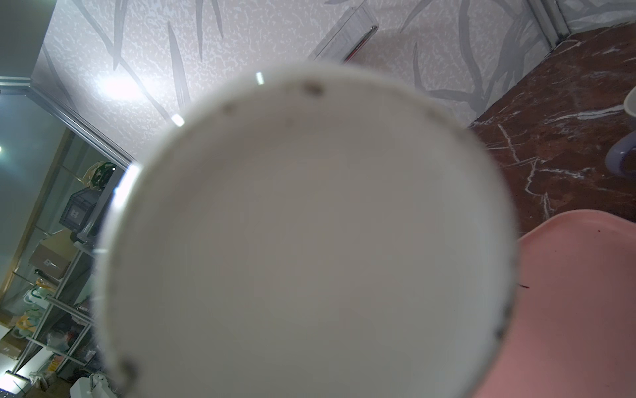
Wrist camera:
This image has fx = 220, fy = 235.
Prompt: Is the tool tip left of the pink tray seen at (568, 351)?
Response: yes

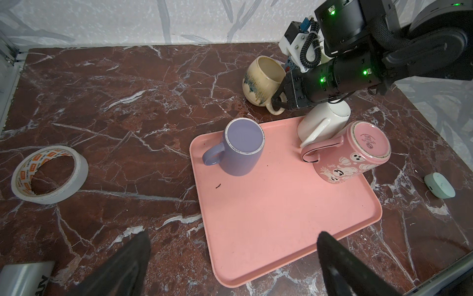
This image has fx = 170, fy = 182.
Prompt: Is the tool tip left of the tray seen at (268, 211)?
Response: yes

